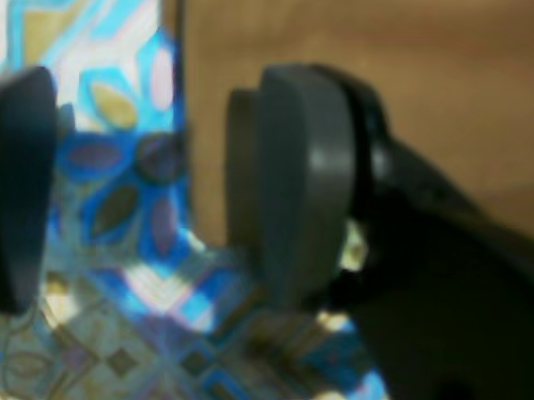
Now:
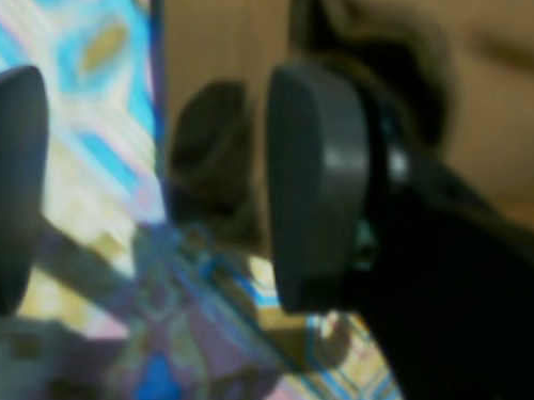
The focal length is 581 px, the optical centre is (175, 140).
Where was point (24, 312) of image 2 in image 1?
out of view
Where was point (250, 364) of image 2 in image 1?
out of view
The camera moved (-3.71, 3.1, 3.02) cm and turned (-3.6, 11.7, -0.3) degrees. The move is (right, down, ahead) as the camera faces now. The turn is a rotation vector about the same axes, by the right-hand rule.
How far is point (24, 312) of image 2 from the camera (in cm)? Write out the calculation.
Match in image 1: out of view, so can't triangulate
Estimated depth ≈ 14.8 cm
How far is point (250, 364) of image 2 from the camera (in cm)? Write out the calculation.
Match in image 1: out of view, so can't triangulate
Estimated depth ≈ 16.4 cm
